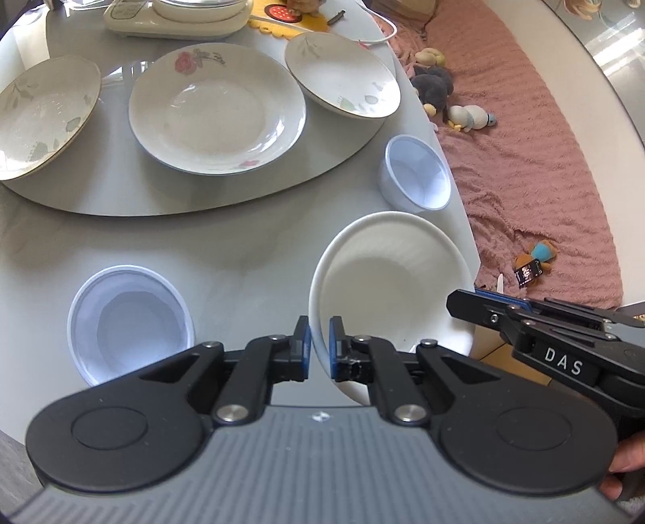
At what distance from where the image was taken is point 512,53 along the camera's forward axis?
1078 millimetres

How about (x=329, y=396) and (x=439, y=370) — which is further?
(x=329, y=396)

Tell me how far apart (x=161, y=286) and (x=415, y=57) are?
151.6cm

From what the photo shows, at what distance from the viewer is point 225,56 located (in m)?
0.315

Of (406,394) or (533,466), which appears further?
(406,394)

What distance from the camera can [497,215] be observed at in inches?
43.71

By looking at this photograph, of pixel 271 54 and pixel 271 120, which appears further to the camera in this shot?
pixel 271 54

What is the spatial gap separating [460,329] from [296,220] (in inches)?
8.67

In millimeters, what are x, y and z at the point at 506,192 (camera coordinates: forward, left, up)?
(1172, -836, 286)

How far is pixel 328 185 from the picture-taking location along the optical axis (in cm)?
37.4

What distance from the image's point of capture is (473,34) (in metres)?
1.190

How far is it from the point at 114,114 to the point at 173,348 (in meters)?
0.273

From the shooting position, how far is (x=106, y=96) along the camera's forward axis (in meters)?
0.262

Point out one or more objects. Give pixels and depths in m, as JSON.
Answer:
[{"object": "white bowl", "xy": [387, 278], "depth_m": 0.193}]

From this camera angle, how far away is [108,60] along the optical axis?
0.270 m

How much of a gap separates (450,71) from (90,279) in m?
1.740

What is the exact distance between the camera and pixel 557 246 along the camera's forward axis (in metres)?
1.006

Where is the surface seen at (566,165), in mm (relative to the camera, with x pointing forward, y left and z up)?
(976, -1087, 398)
